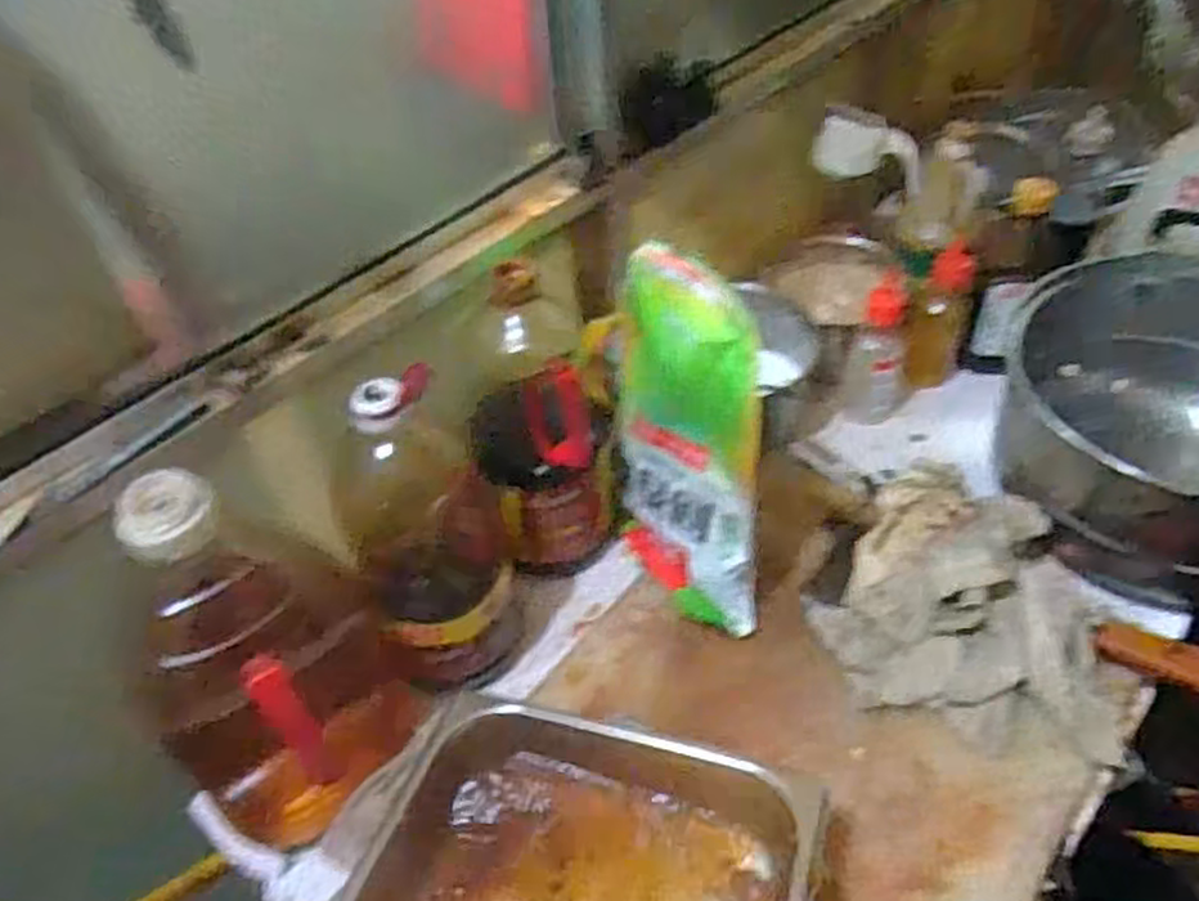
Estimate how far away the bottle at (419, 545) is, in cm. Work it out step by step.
Edge pixels: (368, 378), (481, 685)
True span ≈ 23.7 cm
Span in the image = √((481 − 368)² + (685 − 378)²) = 327 px
Focal length ≈ 910 px
Depth = focal length × true span / span in the image = 910 × 23.7 / 327 = 66.0 cm
